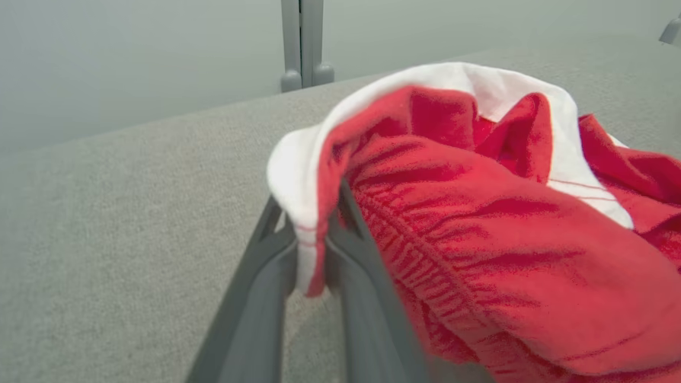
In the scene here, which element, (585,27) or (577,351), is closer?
(577,351)

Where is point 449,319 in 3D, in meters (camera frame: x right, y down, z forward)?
(0.032, 0.038, 0.120)

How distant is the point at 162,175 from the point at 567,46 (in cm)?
49.8

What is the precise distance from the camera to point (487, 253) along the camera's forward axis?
110 millimetres

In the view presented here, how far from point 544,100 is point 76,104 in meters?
0.611

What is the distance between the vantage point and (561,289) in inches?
4.38

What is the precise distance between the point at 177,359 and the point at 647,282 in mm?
185

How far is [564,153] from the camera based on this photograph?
16.8 centimetres

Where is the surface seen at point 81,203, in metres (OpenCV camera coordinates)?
(-0.181, 0.009, 0.242)

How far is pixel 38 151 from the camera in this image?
293 millimetres

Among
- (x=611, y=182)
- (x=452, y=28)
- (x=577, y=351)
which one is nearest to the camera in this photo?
(x=577, y=351)

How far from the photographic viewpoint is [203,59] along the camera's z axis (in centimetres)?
56.7

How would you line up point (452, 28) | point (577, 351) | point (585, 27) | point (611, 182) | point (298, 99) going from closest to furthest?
point (577, 351) < point (611, 182) < point (298, 99) < point (452, 28) < point (585, 27)

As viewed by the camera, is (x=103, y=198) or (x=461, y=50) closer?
(x=103, y=198)

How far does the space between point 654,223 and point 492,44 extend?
0.728 meters

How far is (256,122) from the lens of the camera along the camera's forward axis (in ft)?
1.076

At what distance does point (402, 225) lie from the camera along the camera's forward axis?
4.55 inches

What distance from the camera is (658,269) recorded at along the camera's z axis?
0.124m

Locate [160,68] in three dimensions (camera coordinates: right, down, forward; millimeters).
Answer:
(-281, -193, 544)

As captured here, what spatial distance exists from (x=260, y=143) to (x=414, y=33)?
1.754 ft

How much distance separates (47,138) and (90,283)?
0.479 meters

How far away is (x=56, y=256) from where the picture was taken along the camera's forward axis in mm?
209

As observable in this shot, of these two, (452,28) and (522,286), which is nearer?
(522,286)
